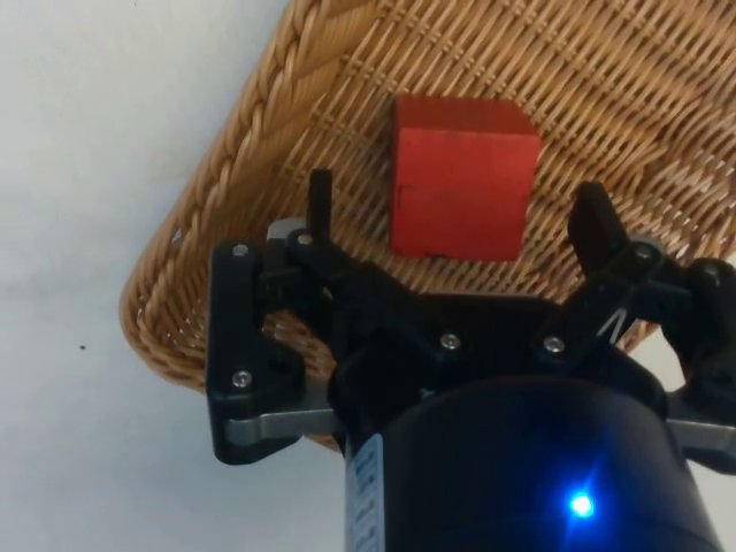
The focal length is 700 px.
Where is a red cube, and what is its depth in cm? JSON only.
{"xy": [466, 152], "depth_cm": 23.9}
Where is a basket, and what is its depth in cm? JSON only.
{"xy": [625, 85], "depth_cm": 28.3}
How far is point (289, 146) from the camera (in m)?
0.29
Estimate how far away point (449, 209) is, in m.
0.25
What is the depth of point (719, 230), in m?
0.27
